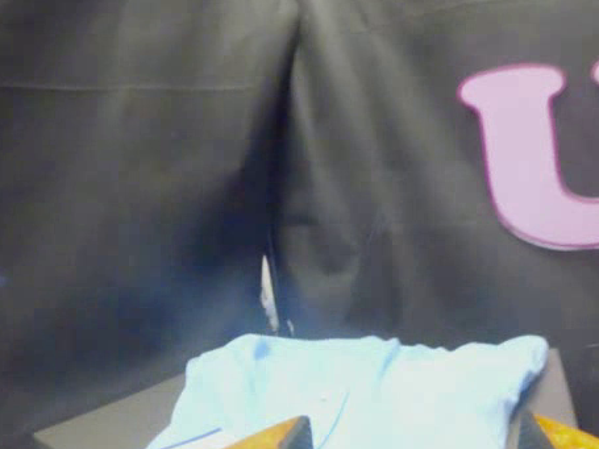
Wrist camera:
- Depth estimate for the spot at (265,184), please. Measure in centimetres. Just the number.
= 62.3
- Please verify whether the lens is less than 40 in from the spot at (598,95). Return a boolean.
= True
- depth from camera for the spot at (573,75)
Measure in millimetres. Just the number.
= 459
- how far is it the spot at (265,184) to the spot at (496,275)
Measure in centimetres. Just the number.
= 35.7
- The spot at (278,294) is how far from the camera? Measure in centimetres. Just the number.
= 64.8
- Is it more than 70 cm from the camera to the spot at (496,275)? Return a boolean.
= False
